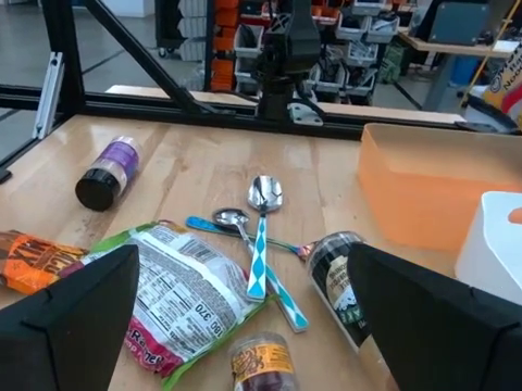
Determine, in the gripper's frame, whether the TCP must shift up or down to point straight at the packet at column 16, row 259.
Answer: down
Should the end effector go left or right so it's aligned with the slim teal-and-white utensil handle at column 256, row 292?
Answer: right
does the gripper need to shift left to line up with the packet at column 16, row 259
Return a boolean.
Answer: true
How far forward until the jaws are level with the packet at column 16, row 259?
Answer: 16.5 centimetres
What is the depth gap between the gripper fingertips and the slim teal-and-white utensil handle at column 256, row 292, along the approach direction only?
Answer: 13.9 centimetres
